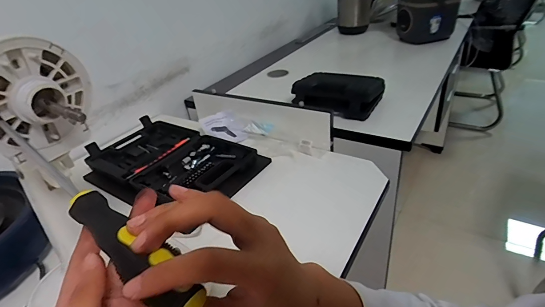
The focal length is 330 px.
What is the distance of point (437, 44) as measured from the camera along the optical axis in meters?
1.276

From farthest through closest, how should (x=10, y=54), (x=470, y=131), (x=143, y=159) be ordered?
(x=470, y=131) → (x=143, y=159) → (x=10, y=54)

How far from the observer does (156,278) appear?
0.518ft

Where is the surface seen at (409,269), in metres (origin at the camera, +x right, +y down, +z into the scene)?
(0.669, 0.567, 1.593)

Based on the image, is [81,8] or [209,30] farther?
[209,30]

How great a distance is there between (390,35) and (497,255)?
1.058 meters

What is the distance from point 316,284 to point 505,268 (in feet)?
5.202

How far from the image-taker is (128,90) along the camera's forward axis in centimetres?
90.0

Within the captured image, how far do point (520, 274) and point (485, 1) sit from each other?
141.5cm

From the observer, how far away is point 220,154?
0.709m

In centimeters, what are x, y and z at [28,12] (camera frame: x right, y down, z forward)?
(-51.9, -30.1, 69.3)

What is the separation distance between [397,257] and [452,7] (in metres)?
1.120

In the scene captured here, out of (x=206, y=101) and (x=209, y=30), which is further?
(x=209, y=30)

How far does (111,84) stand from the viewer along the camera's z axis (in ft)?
2.822

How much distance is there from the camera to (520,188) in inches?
63.76

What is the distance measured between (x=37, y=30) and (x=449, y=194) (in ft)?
5.695

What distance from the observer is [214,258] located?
16.7 centimetres

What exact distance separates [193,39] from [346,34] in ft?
2.611

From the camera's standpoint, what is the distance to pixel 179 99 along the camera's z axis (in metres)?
1.029

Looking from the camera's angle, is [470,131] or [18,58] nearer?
[18,58]

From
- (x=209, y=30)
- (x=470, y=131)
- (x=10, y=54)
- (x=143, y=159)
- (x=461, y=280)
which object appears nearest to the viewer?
(x=10, y=54)

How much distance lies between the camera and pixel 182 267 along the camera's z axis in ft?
0.527

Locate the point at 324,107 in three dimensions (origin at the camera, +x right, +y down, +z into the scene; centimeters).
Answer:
(13.3, -11.7, 83.0)
